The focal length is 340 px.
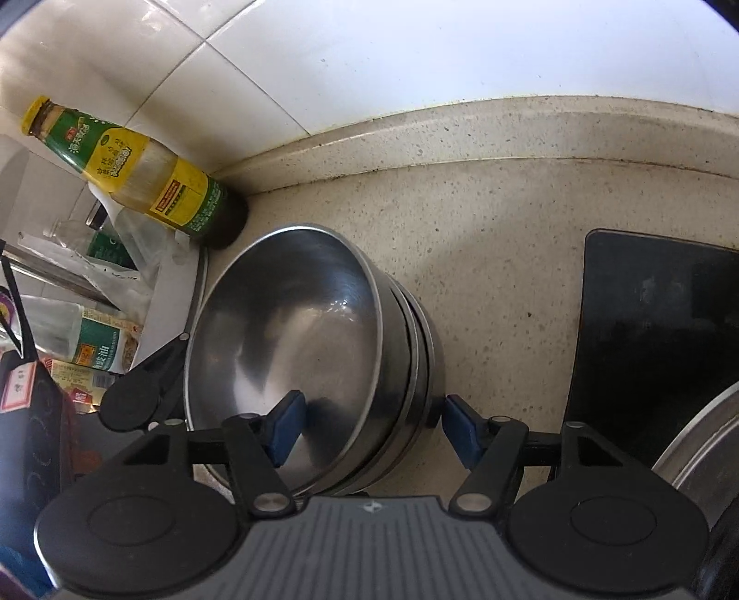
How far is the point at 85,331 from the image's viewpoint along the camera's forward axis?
0.814 feet

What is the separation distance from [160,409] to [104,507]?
163 millimetres

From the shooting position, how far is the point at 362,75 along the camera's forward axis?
0.179m

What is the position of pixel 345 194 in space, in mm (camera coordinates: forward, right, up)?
(268, -21, 101)

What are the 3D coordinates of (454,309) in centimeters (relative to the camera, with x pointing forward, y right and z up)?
(19.5, 4.8, 0.5)

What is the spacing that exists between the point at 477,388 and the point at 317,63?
0.219m

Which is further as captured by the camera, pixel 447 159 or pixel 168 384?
pixel 447 159

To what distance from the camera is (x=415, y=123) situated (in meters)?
0.198

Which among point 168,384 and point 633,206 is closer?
point 633,206

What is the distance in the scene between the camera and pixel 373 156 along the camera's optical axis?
0.789 feet

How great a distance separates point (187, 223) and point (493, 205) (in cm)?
27.0

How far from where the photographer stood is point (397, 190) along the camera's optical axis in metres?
0.240

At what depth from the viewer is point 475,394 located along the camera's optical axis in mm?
176

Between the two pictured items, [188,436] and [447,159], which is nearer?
[188,436]

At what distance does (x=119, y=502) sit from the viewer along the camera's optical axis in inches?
1.80

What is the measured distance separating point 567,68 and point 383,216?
162 millimetres

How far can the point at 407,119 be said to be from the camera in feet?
0.664

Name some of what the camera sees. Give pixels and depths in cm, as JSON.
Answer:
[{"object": "yellow-green sauce bottle", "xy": [139, 171], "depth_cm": 23.0}, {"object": "black cooktop", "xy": [647, 333], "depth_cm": 13.0}]
